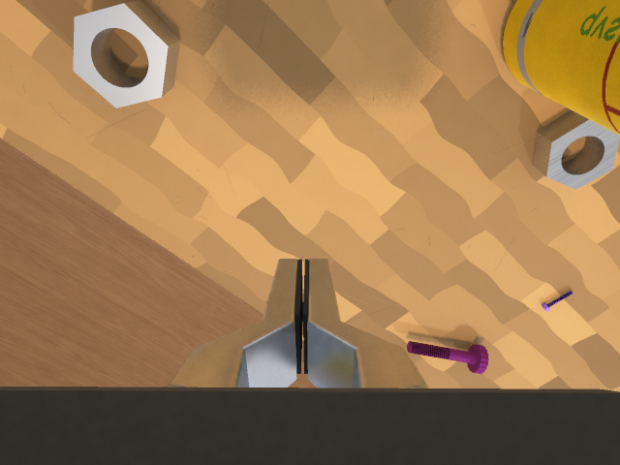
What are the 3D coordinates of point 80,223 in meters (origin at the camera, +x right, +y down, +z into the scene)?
(-0.635, -0.026, 1.198)

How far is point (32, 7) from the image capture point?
0.194 metres

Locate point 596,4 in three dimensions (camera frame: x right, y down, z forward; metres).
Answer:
(0.091, -0.073, 0.137)

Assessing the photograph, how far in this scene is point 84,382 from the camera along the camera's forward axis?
1533 mm

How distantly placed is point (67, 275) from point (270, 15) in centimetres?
132.3

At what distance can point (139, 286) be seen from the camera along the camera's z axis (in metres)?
1.311

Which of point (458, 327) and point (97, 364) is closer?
point (458, 327)

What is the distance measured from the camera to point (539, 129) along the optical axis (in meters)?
0.223

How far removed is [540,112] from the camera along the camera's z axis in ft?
0.716

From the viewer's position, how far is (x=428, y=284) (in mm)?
275

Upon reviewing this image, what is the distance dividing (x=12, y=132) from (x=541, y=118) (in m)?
0.272

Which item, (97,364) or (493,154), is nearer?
(493,154)

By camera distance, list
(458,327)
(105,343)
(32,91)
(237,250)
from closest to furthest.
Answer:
(32,91)
(237,250)
(458,327)
(105,343)

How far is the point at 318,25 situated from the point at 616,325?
0.274 meters

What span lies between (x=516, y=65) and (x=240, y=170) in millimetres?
142

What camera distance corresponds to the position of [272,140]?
226 mm

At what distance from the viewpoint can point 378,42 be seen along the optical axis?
201mm
